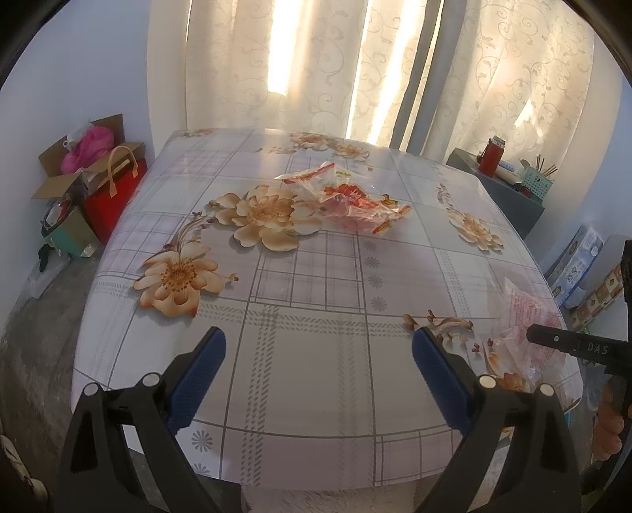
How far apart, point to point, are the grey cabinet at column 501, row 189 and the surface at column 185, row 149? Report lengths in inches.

43.4 inches.

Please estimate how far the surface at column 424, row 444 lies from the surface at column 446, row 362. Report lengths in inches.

3.9 inches.

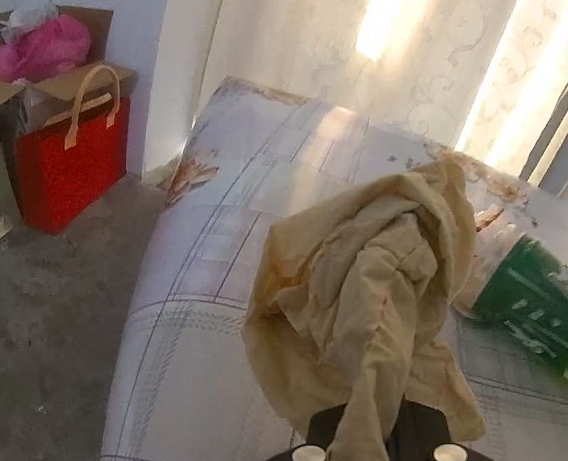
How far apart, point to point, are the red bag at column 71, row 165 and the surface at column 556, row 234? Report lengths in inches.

38.3 inches.

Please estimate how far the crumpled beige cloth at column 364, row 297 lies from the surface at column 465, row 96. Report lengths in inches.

42.2 inches.

